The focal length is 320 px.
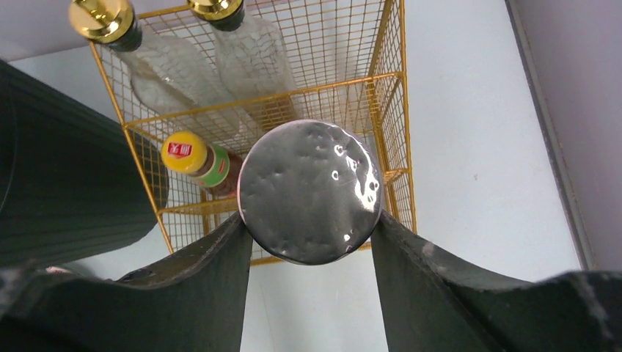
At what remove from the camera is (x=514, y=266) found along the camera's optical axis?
0.43 metres

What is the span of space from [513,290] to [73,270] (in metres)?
0.59

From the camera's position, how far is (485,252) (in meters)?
0.43

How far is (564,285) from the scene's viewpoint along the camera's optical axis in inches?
1.50

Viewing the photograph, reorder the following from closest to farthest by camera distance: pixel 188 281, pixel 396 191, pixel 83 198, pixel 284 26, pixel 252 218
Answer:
pixel 188 281 < pixel 252 218 < pixel 83 198 < pixel 396 191 < pixel 284 26

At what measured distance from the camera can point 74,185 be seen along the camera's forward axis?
11.31 inches

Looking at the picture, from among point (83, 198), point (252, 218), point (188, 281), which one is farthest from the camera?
point (83, 198)

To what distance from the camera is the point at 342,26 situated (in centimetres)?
47.6

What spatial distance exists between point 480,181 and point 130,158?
464 millimetres

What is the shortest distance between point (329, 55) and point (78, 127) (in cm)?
33.1

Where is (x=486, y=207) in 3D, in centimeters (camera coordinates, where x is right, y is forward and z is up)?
(24.2, 43.8, -4.2)

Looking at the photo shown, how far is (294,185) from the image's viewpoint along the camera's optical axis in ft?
0.40

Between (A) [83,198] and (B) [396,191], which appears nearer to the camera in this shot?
(A) [83,198]

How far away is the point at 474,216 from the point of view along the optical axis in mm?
438

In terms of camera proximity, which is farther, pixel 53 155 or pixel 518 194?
pixel 518 194

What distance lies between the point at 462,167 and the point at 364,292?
225mm

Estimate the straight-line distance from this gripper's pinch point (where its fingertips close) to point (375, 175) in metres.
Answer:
0.04

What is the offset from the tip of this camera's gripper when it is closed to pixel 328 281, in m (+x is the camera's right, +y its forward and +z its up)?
(0.022, 0.292, -0.129)

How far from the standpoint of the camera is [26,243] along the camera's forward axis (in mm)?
260

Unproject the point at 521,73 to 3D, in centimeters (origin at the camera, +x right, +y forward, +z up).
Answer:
(30.5, 45.9, 15.2)

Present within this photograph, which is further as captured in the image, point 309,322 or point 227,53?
point 309,322

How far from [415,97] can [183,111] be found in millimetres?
331

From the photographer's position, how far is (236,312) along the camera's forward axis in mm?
110

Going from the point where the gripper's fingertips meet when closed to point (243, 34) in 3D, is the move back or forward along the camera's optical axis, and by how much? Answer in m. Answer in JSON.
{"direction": "forward", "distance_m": 0.066}

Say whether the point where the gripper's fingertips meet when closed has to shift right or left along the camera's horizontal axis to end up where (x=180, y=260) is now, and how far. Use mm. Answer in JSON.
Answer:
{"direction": "left", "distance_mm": 35}

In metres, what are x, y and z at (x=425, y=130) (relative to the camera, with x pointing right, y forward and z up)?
(0.162, 0.457, 0.067)

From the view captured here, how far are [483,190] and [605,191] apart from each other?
0.14 meters
